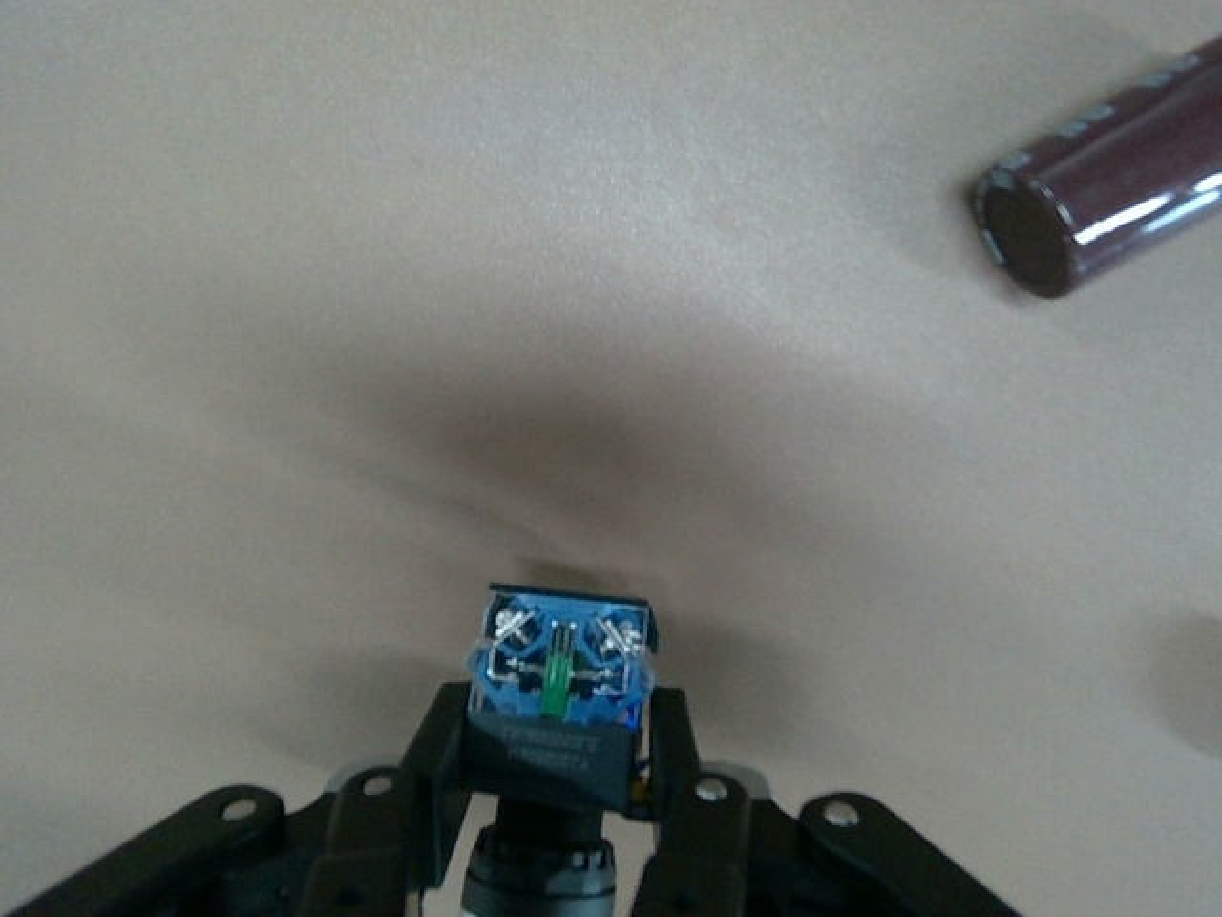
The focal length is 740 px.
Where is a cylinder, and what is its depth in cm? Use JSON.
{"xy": [1098, 191], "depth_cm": 13.3}
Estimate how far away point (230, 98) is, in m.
0.160
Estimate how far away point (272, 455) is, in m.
0.176
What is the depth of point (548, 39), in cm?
15.5
